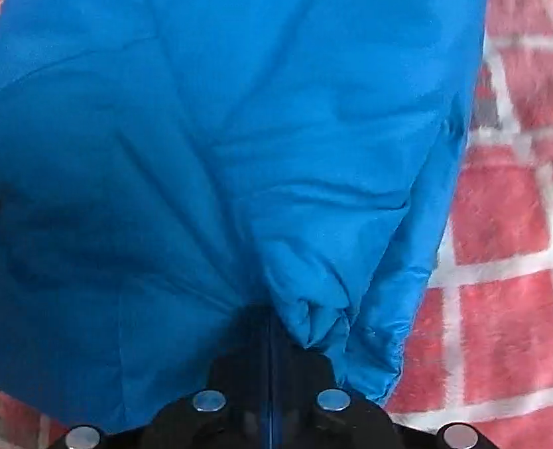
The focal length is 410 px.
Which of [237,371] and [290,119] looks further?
[290,119]

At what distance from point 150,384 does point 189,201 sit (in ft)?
0.20

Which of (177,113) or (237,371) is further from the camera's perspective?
(177,113)

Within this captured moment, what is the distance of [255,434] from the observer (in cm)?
7.4

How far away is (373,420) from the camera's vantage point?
0.07 metres

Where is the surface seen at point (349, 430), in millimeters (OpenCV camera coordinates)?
(14, 39, 70)

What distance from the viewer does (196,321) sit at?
0.12 metres

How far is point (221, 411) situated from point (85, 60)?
0.13 m

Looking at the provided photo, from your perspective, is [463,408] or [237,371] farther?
[463,408]

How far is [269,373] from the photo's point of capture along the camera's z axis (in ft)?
0.30

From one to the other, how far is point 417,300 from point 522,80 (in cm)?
11.1

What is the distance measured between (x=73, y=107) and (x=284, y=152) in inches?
3.13

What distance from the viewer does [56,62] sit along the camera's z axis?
0.433 feet

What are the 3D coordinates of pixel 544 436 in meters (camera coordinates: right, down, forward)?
(0.097, 0.077, 0.109)

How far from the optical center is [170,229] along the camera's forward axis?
0.403 feet

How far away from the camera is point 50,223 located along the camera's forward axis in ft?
0.43

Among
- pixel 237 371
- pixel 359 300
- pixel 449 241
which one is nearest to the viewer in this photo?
pixel 237 371

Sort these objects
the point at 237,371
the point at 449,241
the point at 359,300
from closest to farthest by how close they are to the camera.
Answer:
the point at 237,371 → the point at 359,300 → the point at 449,241

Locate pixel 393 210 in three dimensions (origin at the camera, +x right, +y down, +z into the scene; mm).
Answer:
(34, -4, 114)

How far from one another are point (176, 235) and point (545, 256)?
5.19 inches

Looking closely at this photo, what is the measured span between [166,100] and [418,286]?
0.10 meters

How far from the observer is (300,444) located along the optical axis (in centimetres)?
7.3

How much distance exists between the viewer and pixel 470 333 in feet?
0.43
